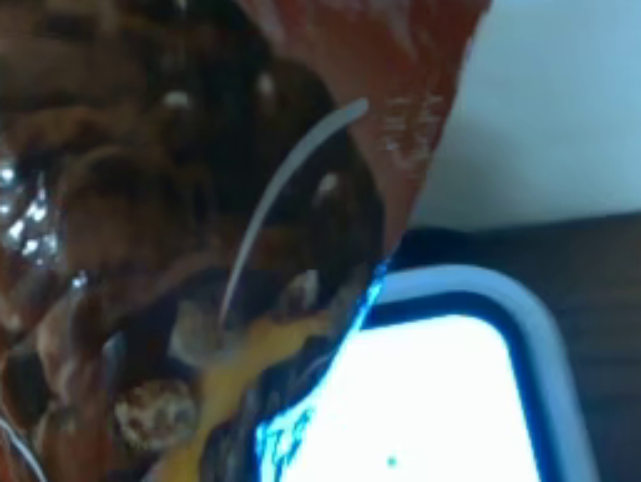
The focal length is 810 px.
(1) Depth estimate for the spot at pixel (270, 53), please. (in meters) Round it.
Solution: The camera is 0.06 m from the spot at pixel (270, 53).
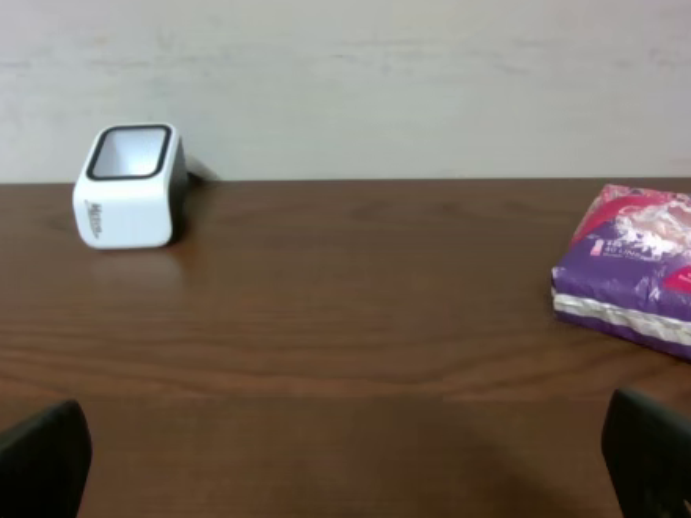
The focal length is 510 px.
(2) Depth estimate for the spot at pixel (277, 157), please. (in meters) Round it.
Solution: The camera is 0.60 m from the spot at pixel (277, 157).
